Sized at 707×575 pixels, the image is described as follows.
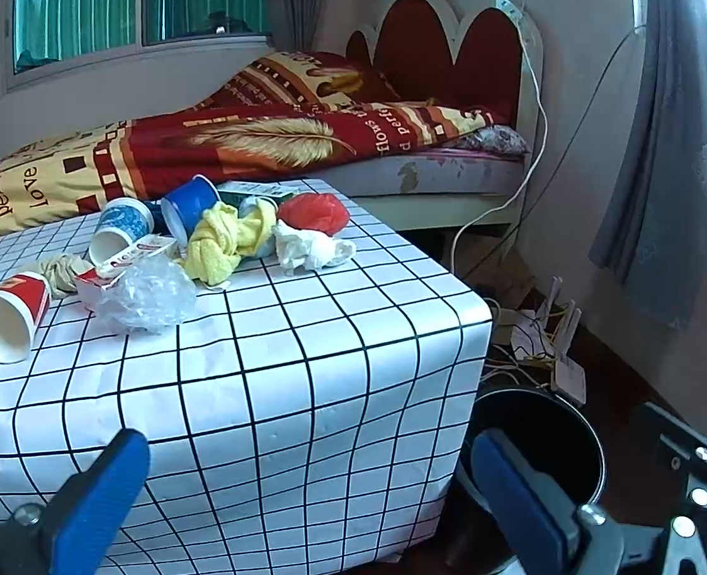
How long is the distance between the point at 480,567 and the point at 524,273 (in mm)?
785

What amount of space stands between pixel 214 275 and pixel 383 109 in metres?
0.731

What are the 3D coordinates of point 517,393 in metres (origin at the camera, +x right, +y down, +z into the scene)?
(0.248, 0.152, 0.520)

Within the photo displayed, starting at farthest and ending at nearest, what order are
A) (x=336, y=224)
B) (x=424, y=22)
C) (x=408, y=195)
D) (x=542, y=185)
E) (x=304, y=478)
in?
(x=424, y=22)
(x=542, y=185)
(x=408, y=195)
(x=336, y=224)
(x=304, y=478)

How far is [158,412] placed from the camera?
0.221 m

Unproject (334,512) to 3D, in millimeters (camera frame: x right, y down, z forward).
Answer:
(-15, 237, 356)

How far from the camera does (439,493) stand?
0.393m

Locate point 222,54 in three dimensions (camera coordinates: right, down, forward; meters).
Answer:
(-0.682, -1.330, 1.775)

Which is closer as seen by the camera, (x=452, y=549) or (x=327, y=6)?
(x=452, y=549)

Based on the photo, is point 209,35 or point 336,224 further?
point 209,35

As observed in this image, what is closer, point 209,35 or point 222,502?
point 222,502

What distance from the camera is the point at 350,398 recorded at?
28.0 centimetres

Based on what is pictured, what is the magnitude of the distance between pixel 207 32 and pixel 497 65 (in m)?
1.705

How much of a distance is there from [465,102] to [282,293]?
44.82 inches

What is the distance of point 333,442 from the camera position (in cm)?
30.1

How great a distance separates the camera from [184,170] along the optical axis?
0.666 meters

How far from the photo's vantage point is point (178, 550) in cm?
30.2

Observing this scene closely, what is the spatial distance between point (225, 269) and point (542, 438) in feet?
1.724

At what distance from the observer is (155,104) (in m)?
1.724

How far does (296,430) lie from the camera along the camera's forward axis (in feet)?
0.879

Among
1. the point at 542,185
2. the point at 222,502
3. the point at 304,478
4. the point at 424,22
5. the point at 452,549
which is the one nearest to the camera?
the point at 222,502

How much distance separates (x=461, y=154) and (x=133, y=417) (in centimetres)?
95.5

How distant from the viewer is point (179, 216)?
39.3 cm
